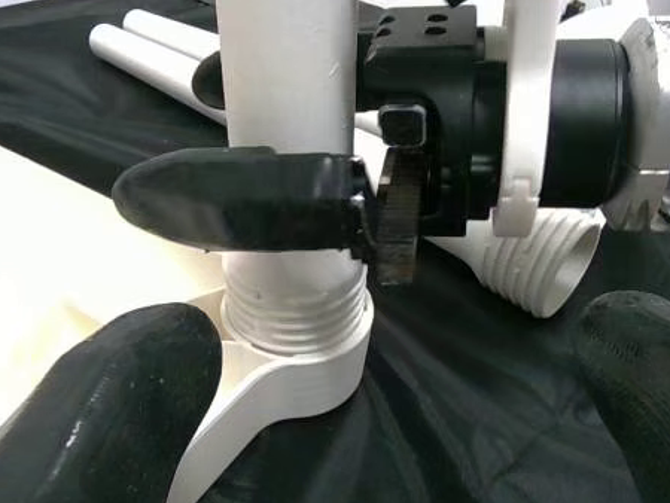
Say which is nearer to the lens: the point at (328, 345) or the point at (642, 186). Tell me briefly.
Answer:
Should be the point at (642, 186).
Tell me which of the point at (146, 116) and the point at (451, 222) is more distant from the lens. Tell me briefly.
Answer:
I think the point at (146, 116).
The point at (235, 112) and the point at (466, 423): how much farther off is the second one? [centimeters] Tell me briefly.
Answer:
It's 5.1 cm farther away.
